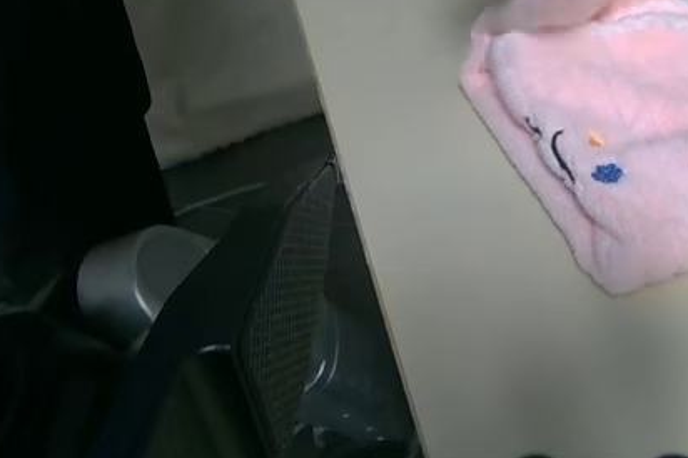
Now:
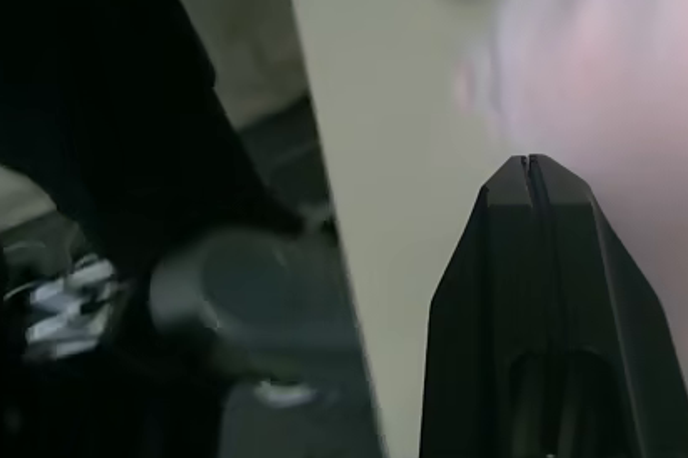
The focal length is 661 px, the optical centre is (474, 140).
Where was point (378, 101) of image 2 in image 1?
[361, 88]
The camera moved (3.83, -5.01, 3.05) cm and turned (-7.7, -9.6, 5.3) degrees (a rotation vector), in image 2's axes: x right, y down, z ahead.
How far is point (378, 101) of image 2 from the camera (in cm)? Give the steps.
In image 1: (361, 88)
Lens distortion: small
Corrected for the turn = (361, 88) rotated by (7.7, 9.6, -5.3) degrees = (463, 4)
Parallax in y = 4 - 101 = -97 px
Pixels from centre = 4 - 140 = -136 px
Depth = (focal length * move down - pixels from centre * move ahead) / parallax = (661 * (-5.01) - (-136) * 3.05) / (-97) = (-3311.61 - (-414.8)) / (-97) = -2896.81 / (-97) = 29.9 cm
